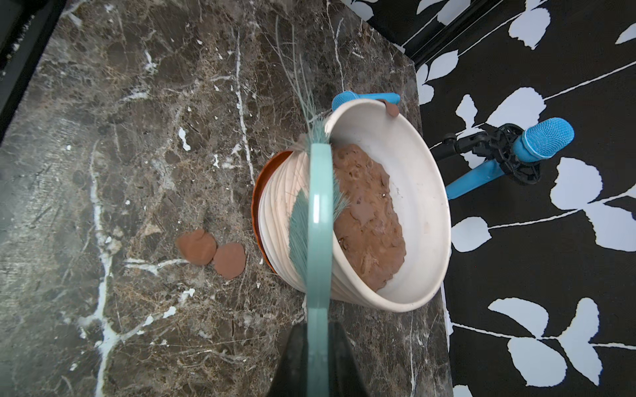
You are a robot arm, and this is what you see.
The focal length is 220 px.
Guess how far point 97,39 is from the lens. Give it in cm. A rough figure will do. Answer in JSON.
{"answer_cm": 26}

So how far away from us is point 505,112 in this picture (cm)? A rough figure will do. Answer in JSON.
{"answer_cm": 51}

Give me the depth of the teal brush near 318,240. Give it in cm. A rough figure will do. Answer in JSON.
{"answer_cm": 8}

